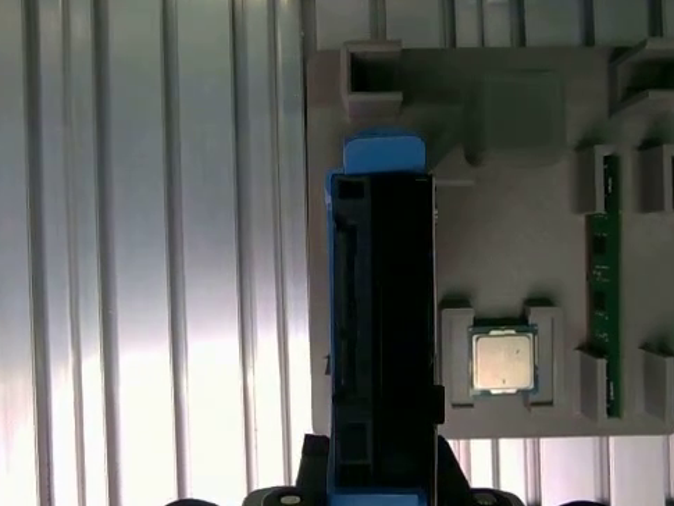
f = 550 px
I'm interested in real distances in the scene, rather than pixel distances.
Between the point at (305,277) and the point at (263,60), the distance is 12.5 cm.
Between the point at (307,135) and the point at (633,478), the distance is 27.1 cm.
Between the point at (295,75) and the point at (503,394), the distance is 21.2 cm.
From where the picture was taken, the point at (405,123) is about 30.3 cm away.
The point at (307,135) lies at roughly 30.6 cm from the camera.
